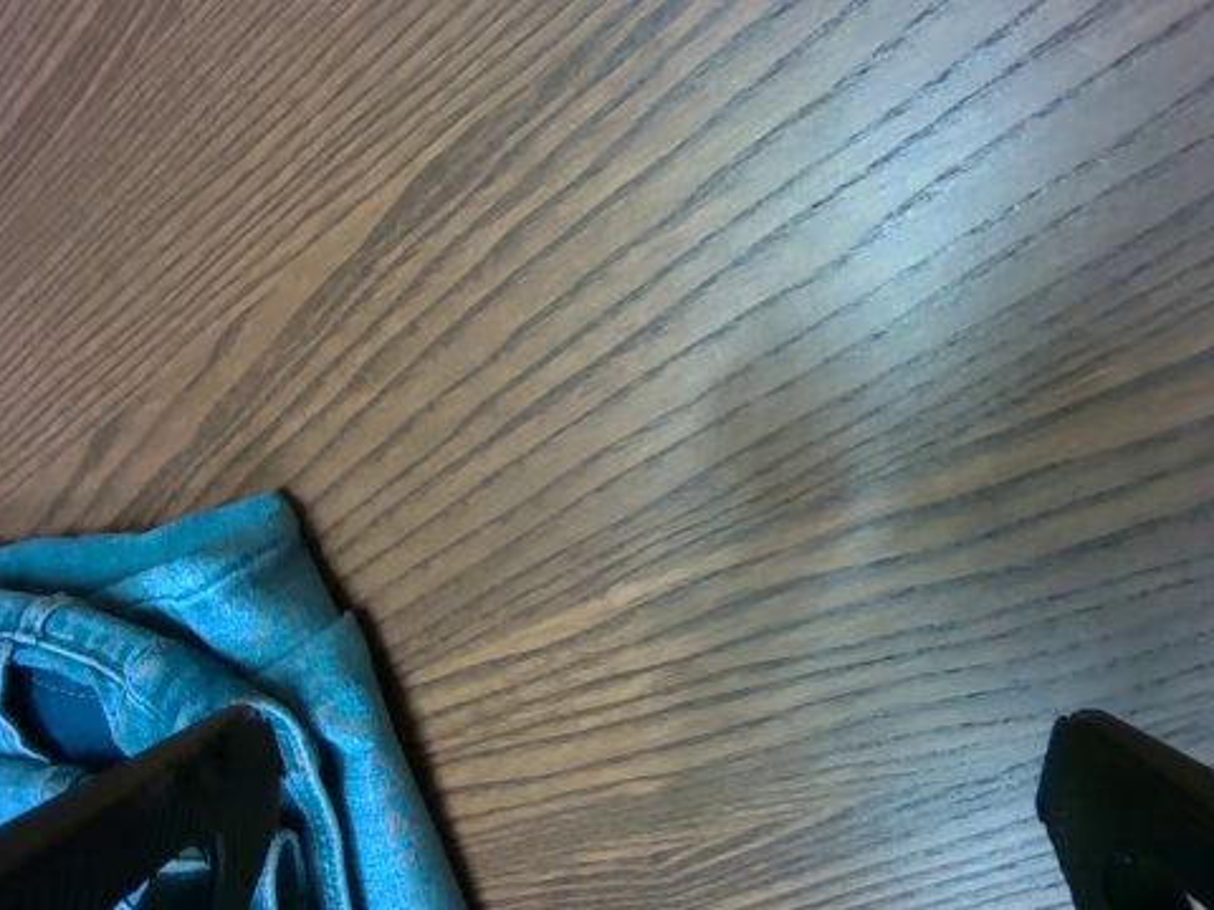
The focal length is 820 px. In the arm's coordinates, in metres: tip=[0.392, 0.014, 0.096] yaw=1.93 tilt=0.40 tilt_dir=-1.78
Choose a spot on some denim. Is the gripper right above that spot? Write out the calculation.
Denim: pixel (51, 648)
Spot straight below the gripper: (815, 511)
Gap right in the image ≈ -0.222 m
Gap up in the image ≈ -0.057 m
Image right, in the arm's axes = (cos(yaw), sin(yaw)) = (cos(1.93), sin(1.93)) = (-0.352, 0.936)
Image up, in the arm's axes = (-sin(yaw), cos(yaw)) = (-0.936, -0.352)
Move = gap right × image right + gap up × image up = -0.222 × (-0.352, 0.936) + (-0.057) × (-0.936, -0.352) = (0.131, -0.188) m
New position = tip + move = (0.392, 0.014) + (0.131, -0.188) = (0.523, -0.174) m
Length of the move = √(0.131² + (-0.188)²) = 0.229 m
Lined up (within 0.02 m)? 0.229 ≥ 0.02, so no
